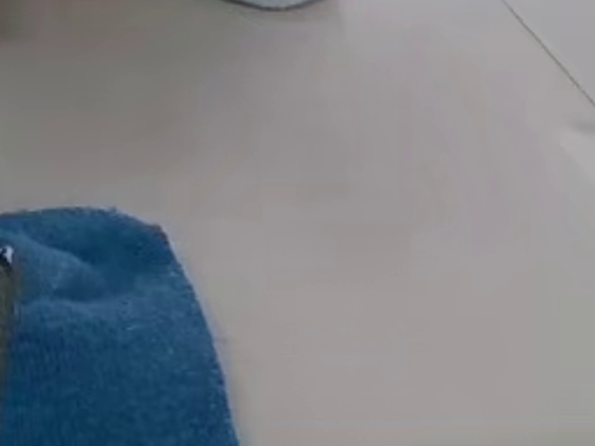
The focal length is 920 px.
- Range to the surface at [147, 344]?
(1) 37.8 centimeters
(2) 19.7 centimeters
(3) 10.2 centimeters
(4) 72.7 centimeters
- 2
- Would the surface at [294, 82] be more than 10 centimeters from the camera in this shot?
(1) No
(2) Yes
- 2
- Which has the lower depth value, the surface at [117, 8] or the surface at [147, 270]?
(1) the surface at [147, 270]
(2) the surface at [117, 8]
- 1
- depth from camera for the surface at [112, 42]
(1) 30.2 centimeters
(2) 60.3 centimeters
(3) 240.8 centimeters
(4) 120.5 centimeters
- 1
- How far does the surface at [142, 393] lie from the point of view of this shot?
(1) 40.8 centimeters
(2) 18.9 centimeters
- 2
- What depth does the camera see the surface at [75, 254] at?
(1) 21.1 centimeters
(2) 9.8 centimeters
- 1
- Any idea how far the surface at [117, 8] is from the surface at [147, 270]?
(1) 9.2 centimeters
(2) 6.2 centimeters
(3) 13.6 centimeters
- 3
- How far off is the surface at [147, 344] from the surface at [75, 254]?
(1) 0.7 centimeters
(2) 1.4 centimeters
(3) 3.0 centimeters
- 3
